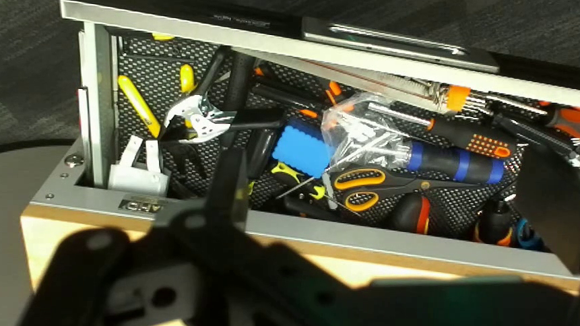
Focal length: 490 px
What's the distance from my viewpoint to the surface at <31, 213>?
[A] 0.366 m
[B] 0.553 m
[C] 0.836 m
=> B
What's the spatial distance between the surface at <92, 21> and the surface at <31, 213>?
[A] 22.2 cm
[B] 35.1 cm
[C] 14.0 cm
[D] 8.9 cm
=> A
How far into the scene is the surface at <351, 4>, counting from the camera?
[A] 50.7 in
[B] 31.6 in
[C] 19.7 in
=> A
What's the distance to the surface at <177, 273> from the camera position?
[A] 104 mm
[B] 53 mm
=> A
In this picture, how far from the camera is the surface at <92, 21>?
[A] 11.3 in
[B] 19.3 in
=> B
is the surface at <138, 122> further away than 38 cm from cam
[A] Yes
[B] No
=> A
